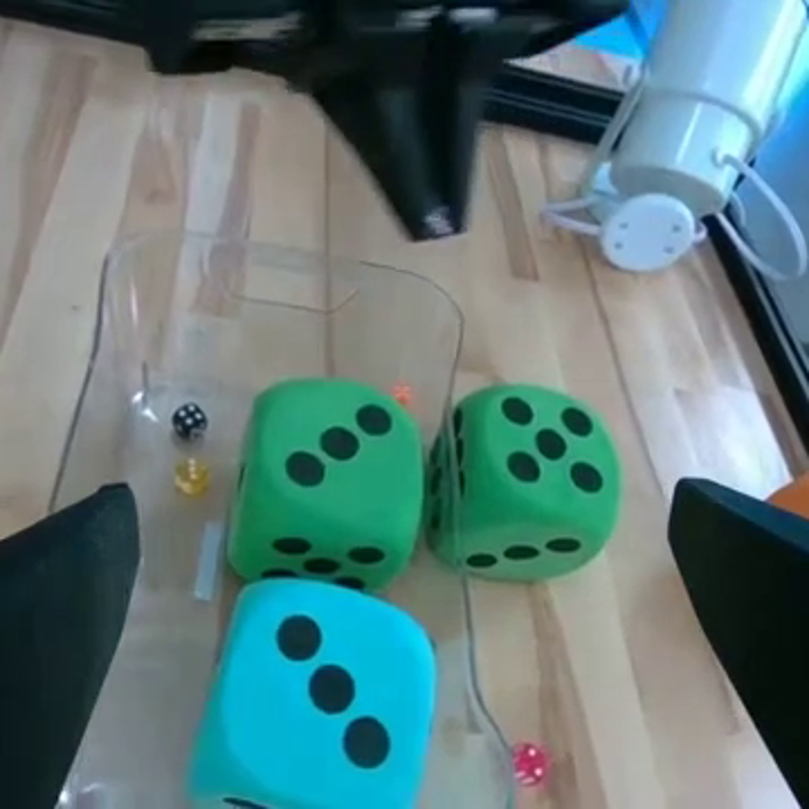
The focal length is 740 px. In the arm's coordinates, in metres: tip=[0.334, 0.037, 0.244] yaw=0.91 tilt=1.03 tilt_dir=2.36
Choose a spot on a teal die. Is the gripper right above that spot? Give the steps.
Teal die: pixel (311, 742)
Going straight down, the gripper lands at: (284, 771)
Offset right in the image ≈ 0.008 m
Offset up in the image ≈ 0.010 m
Image right, in the arm's axes = (cos(yaw), sin(yaw)) = (cos(0.91), sin(0.91)) = (0.614, 0.790)
Image up, in the arm's axes = (-sin(yaw), cos(yaw)) = (-0.790, 0.614)
Move = offset right * image right + offset up * image up = 0.008 * (0.614, 0.790) + 0.010 * (-0.790, 0.614) = (-0.003, 0.012) m
Target = tip + move = (0.334, 0.037) + (-0.003, 0.012) = (0.331, 0.049) m
Length of the move = sqrt((-0.003)^2 + 0.012^2) = 0.012 m
Lined up (within 0.02 m)? 0.012 < 0.02, so yes
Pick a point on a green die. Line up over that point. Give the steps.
Green die: pixel (326, 513)
Going straight down, the gripper lands at: (284, 771)
Offset right in the image ≈ 0.012 m
Offset up in the image ≈ 0.099 m
Image right, in the arm's axes = (cos(yaw), sin(yaw)) = (cos(0.91), sin(0.91)) = (0.614, 0.790)
Image up, in the arm's axes = (-sin(yaw), cos(yaw)) = (-0.790, 0.614)
Move = offset right * image right + offset up * image up = 0.012 * (0.614, 0.790) + 0.099 * (-0.790, 0.614) = (-0.071, 0.070) m
Target = tip + move = (0.334, 0.037) + (-0.071, 0.070) = (0.263, 0.107) m
Length of the move = sqrt((-0.071)^2 + 0.070^2) = 0.100 m
Lined up to begin with (within 0.02 m)? 0.100 >= 0.02, so no
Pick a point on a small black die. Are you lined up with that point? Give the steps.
Small black die: pixel (187, 419)
Going straight down, the gripper lands at: (284, 771)
Offset right in the image ≈ -0.056 m
Offset up in the image ≈ 0.182 m
Image right, in the arm's axes = (cos(yaw), sin(yaw)) = (cos(0.91), sin(0.91)) = (0.614, 0.790)
Image up, in the arm's axes = (-sin(yaw), cos(yaw)) = (-0.790, 0.614)
Move = offset right * image right + offset up * image up = -0.056 * (0.614, 0.790) + 0.182 * (-0.790, 0.614) = (-0.178, 0.068) m
Target = tip + move = (0.334, 0.037) + (-0.178, 0.068) = (0.156, 0.105) m
Length of the move = sqrt((-0.178)^2 + 0.068^2) = 0.191 m
Lined up (within 0.02 m)? 0.191 >= 0.02, so no
